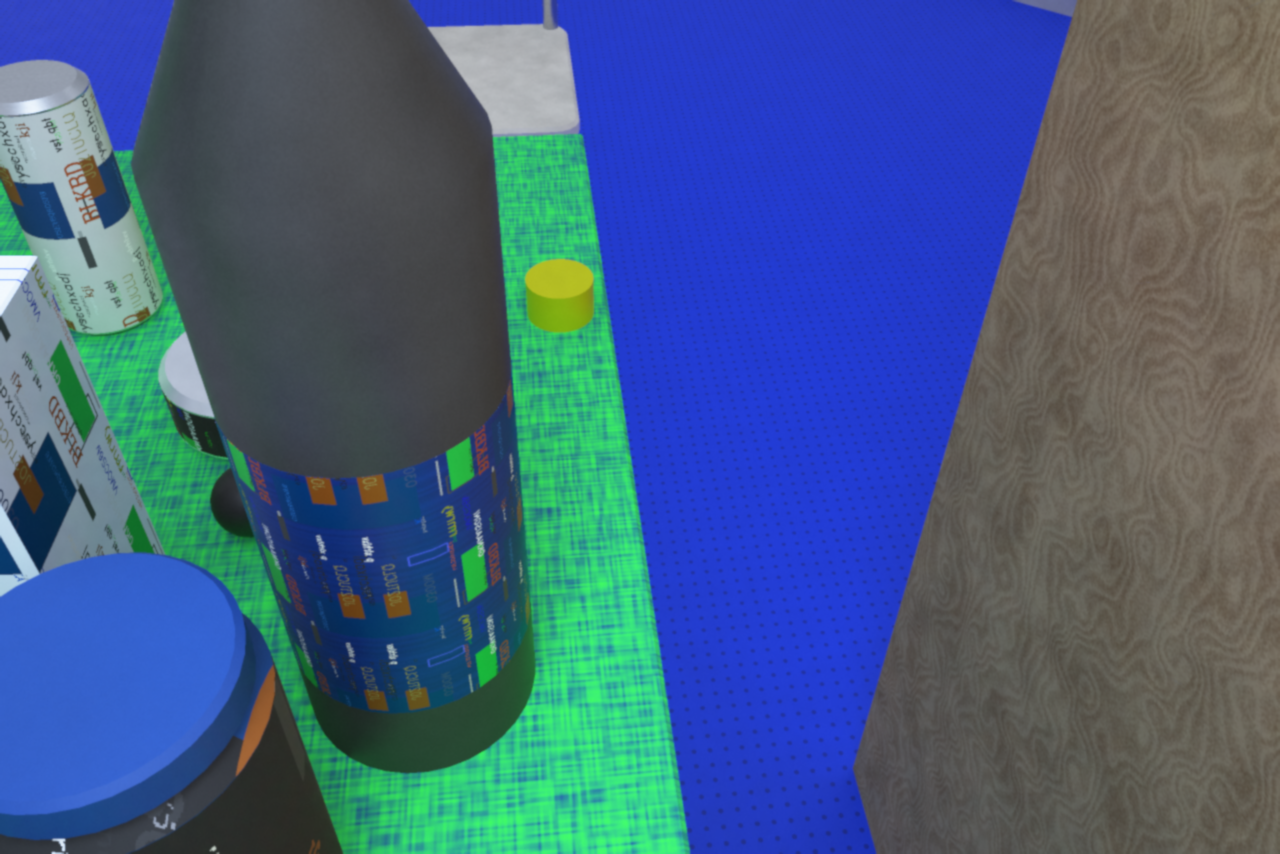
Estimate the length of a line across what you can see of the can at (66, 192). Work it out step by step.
Actual size ≈ 13.9 cm
Edge pixels: (21, 62), (115, 334)
Size in pixels = √((115 − 21)² + (334 − 62)²) = 288 px
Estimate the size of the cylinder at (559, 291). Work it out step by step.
Actual size ≈ 4.2 cm
Edge pixels: (559, 259), (559, 332)
Size in pixels = 332 − 259 = 73 px
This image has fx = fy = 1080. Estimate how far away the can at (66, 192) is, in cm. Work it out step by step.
Depth = focal length × actual size / size in pixels = 1080 × 13.9 / 288 = 52.1 cm
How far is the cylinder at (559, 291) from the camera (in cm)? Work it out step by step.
Depth = focal length × actual size / size in pixels = 1080 × 4.2 / 73 = 62.1 cm
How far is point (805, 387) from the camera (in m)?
2.002
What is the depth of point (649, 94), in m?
2.859
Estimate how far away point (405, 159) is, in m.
0.247
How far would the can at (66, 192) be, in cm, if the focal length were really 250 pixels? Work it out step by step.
Depth = focal length × actual size / size in pixels = 250 × 13.9 / 288 = 12.1 cm
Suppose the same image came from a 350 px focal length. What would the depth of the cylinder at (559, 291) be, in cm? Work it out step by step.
Depth = focal length × actual size / size in pixels = 350 × 4.2 / 73 = 20.1 cm
